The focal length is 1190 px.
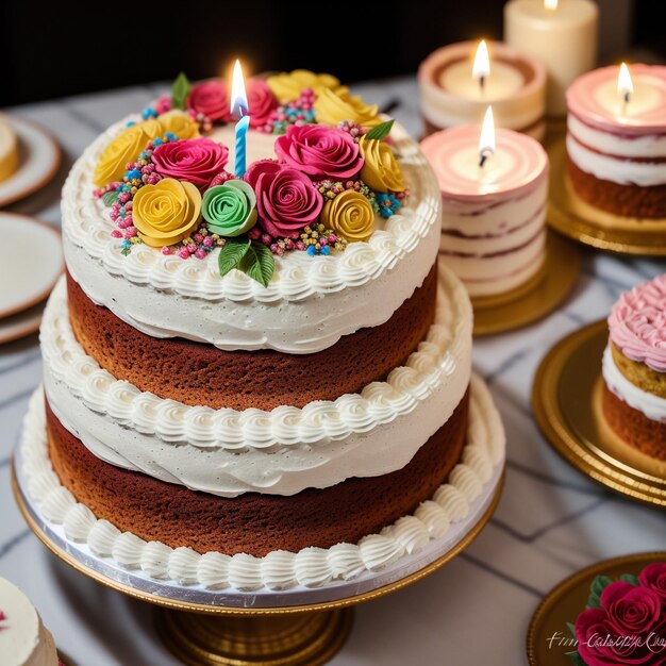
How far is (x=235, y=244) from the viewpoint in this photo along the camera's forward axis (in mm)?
1615

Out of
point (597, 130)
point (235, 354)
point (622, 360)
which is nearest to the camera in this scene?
point (235, 354)

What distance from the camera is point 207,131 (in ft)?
6.39

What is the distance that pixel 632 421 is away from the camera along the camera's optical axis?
83.0 inches

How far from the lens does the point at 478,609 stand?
196 cm

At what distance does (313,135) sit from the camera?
1760 mm

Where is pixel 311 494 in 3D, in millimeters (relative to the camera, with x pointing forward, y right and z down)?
(1724, -32, 234)

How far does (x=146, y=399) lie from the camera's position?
1688mm

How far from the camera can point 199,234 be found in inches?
65.0

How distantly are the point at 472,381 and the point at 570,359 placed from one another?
0.27 meters

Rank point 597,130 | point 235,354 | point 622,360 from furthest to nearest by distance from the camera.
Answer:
point 597,130 → point 622,360 → point 235,354

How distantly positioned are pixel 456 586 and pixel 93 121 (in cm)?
171

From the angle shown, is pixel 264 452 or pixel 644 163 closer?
pixel 264 452

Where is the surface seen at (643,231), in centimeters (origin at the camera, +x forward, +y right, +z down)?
(260, 68, -22)

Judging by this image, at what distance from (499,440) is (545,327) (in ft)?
1.71

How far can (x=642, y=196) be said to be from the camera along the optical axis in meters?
2.57

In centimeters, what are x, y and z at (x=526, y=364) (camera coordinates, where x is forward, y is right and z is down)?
(240, 39, 6)

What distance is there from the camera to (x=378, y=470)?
175 cm

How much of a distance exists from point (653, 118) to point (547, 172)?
10.4 inches

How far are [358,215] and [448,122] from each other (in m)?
1.09

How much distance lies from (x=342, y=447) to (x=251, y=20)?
9.59 ft

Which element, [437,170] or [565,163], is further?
[565,163]
